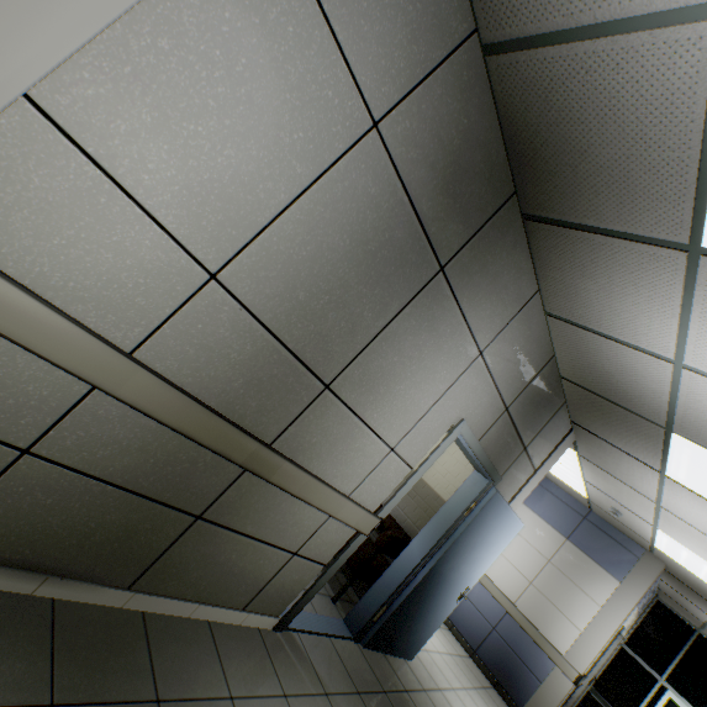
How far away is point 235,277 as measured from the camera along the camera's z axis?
1.74 metres

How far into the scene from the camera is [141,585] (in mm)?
2183

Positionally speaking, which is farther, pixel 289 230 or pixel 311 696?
pixel 311 696

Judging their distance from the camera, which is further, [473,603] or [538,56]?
[473,603]

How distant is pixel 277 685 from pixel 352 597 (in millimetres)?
2356

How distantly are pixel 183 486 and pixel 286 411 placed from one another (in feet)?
2.11

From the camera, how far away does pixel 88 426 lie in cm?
167

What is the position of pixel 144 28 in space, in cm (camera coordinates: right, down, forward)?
(-65, -102, 125)

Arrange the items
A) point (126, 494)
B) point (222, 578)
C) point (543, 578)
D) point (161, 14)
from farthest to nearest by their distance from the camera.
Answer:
1. point (543, 578)
2. point (222, 578)
3. point (126, 494)
4. point (161, 14)

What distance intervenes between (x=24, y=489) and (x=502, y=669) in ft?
24.9

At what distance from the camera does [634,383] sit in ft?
10.00

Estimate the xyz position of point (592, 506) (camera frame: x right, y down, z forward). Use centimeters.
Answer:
(414, 265, 673)

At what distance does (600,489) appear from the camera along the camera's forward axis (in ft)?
18.7

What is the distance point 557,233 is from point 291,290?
1730 millimetres

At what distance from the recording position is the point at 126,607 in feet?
7.11

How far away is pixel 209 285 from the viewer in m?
1.70

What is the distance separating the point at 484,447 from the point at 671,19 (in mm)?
3145

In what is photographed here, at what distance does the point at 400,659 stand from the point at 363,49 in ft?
17.8

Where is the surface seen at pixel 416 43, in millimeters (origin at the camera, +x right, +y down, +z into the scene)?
(279, -1369, 1737)

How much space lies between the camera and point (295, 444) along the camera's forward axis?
237 centimetres

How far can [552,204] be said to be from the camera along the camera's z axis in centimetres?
230

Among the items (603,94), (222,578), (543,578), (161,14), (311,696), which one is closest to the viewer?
(161,14)

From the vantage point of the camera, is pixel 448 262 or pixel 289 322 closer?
pixel 289 322
